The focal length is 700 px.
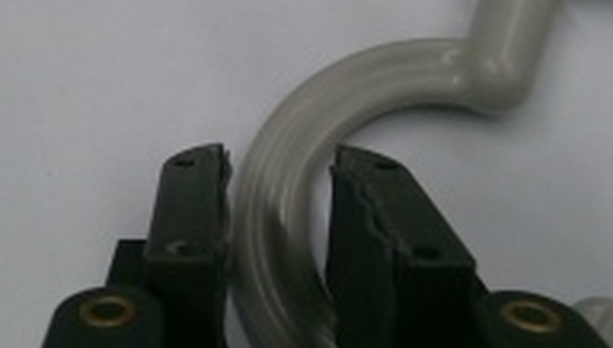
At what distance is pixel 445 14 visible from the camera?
0.117 meters

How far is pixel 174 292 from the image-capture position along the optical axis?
0.070 metres

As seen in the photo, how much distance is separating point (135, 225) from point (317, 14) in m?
0.049

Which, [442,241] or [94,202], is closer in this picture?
[442,241]

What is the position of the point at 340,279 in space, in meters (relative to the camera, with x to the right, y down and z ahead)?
(0.004, 0.013, 0.089)

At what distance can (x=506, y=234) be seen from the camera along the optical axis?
0.333 ft

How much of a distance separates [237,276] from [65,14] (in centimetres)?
6.9

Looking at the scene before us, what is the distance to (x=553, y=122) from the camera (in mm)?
108

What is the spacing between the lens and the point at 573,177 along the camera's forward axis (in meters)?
0.105

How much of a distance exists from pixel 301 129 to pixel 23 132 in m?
0.056

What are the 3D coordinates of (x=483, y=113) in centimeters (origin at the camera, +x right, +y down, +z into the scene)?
(2.5, -0.9, 10.6)

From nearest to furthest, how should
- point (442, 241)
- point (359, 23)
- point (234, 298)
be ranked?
point (442, 241), point (234, 298), point (359, 23)

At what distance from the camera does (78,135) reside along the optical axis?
0.122m

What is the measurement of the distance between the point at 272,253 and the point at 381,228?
0.021 m

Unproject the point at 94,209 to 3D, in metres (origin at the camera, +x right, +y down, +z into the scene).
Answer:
(-0.035, 0.006, 0.110)

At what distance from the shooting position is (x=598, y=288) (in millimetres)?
100

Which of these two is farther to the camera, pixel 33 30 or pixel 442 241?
pixel 33 30

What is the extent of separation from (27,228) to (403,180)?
2.65 inches

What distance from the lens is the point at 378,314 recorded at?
0.250 ft

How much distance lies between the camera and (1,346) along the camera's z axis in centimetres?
10.9

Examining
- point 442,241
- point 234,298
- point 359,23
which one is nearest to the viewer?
point 442,241

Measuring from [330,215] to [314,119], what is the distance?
0.016 meters
